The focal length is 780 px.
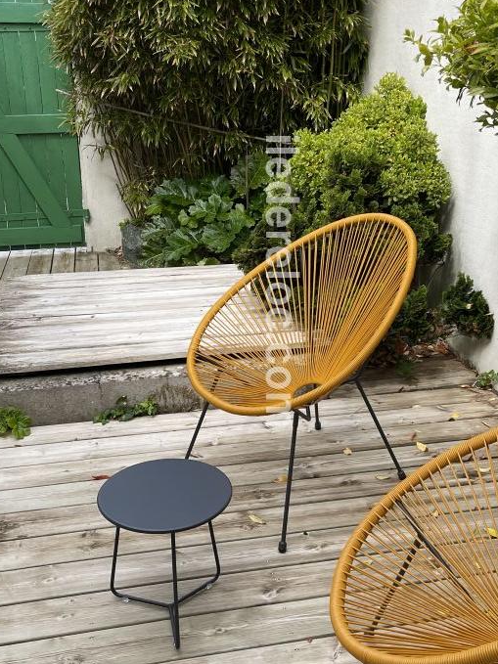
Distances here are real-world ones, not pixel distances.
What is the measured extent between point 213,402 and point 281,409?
0.21 meters

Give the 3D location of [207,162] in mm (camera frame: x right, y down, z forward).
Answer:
(-269, -1111, 5064)

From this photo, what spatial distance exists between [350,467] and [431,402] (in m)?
0.62

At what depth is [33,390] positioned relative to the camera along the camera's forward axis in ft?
10.1

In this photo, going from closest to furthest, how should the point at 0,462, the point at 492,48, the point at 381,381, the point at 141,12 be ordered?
the point at 492,48 < the point at 0,462 < the point at 381,381 < the point at 141,12

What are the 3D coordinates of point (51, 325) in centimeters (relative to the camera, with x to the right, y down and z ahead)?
(-87, -3, 350)

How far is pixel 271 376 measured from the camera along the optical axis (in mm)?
2614

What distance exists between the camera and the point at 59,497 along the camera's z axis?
2685mm

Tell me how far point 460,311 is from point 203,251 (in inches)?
75.3

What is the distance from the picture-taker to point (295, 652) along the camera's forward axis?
2.01 meters

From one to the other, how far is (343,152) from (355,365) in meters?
1.41

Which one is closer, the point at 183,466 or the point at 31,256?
the point at 183,466

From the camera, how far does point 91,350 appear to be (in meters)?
3.23

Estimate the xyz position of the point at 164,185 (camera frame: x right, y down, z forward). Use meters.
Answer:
(-0.54, -0.95, 5.02)

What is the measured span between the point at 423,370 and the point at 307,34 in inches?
85.7

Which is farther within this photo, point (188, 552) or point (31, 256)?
point (31, 256)

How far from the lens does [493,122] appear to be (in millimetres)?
2248

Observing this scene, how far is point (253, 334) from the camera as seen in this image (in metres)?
2.83

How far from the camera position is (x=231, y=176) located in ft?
16.2

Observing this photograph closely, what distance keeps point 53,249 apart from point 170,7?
7.52 feet

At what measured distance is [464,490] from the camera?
230 cm

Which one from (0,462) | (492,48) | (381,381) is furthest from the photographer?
(381,381)

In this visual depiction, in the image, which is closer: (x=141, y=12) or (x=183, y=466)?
(x=183, y=466)
